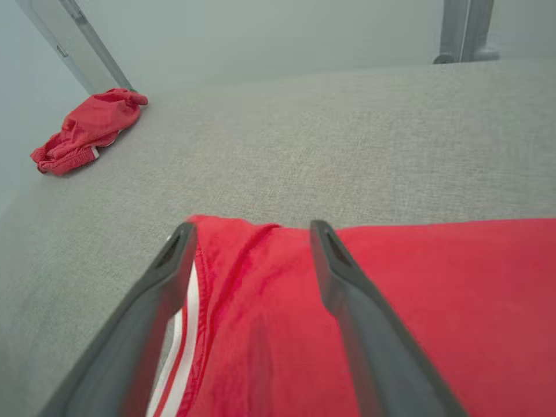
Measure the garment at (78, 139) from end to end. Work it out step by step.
True size ≈ 19.0 cm
Endpoints: (44, 172), (130, 90)
Size in pixels = √((130 - 44)² + (172 - 90)²) = 119 px
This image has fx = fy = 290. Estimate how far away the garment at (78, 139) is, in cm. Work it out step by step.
Depth = focal length × true size / size in pixels = 290 × 19.0 / 119 = 46.3 cm
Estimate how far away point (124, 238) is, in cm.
29.7
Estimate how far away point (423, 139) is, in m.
0.233
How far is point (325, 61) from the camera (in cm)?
64.6
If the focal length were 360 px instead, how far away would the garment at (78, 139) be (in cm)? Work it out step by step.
Depth = focal length × true size / size in pixels = 360 × 19.0 / 119 = 57.5 cm
